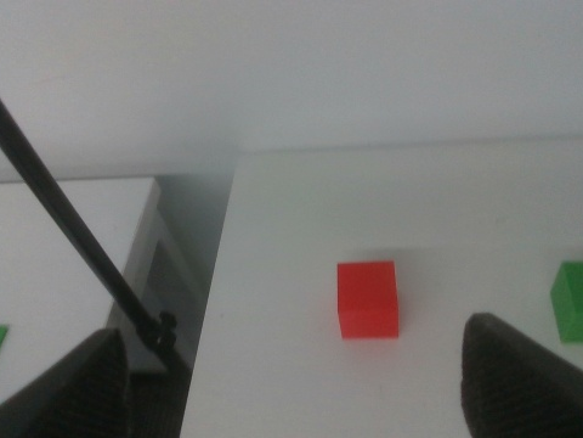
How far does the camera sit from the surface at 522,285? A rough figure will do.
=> Roughly 0.49 m
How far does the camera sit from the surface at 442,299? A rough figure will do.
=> Roughly 0.49 m
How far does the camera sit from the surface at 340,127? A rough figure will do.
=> Roughly 0.63 m
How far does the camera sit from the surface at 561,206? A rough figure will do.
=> Roughly 0.53 m
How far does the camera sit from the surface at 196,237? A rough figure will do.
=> Roughly 0.80 m
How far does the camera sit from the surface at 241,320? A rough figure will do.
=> Roughly 0.52 m
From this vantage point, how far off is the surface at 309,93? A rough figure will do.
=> Roughly 0.60 m
